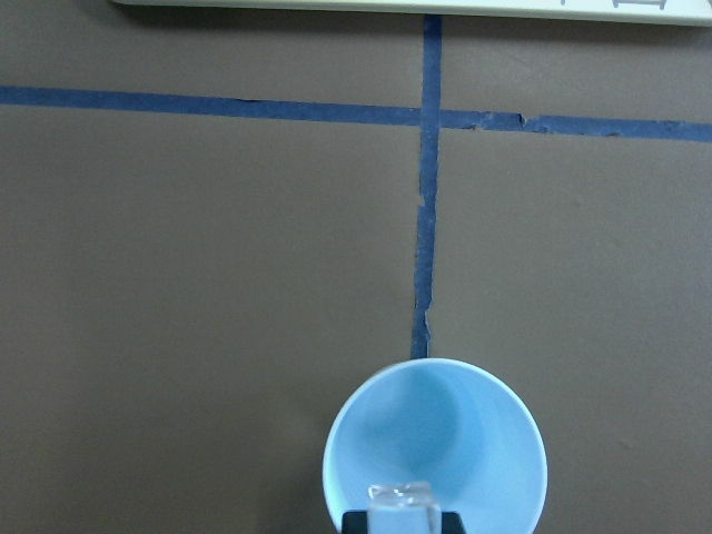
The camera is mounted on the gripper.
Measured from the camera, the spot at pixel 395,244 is 26.4 cm away.
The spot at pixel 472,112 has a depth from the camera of 27.0 cm.
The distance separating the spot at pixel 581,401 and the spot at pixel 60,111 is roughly 30.6 cm.
